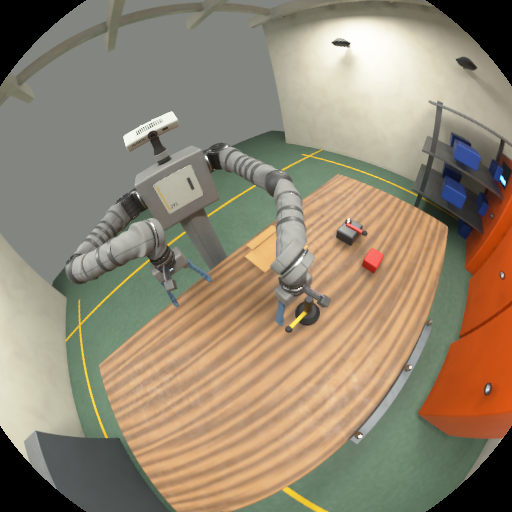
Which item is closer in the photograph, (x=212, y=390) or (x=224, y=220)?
(x=212, y=390)

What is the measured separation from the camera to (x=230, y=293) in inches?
29.93

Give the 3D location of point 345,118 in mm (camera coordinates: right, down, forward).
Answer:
(1716, -2636, 2569)

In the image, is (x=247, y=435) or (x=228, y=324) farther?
(x=228, y=324)

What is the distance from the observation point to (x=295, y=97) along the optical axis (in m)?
2.948

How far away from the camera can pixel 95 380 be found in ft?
4.043

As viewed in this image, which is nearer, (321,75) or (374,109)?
(374,109)

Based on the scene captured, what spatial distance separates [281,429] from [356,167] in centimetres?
370.9

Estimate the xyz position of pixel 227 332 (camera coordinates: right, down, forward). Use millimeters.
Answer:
(-107, 288, 652)

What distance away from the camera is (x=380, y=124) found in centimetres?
213.3

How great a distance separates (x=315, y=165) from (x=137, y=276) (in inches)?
136.51

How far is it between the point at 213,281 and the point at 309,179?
8.470 ft

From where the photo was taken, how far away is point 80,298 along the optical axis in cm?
214.5

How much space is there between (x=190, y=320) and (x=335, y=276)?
0.628 metres

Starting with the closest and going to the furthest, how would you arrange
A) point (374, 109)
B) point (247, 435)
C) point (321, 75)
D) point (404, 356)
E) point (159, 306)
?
point (247, 435)
point (404, 356)
point (159, 306)
point (374, 109)
point (321, 75)

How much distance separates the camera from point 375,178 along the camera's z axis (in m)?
2.498

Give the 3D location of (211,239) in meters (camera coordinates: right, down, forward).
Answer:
(-0.247, -0.092, 1.007)

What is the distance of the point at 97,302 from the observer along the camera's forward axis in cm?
200.0

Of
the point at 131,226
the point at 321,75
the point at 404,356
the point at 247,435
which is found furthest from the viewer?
the point at 321,75

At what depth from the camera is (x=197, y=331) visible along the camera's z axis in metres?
0.674

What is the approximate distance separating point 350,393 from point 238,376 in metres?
0.380

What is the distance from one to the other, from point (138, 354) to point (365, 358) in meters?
0.916

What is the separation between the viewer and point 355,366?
474 mm
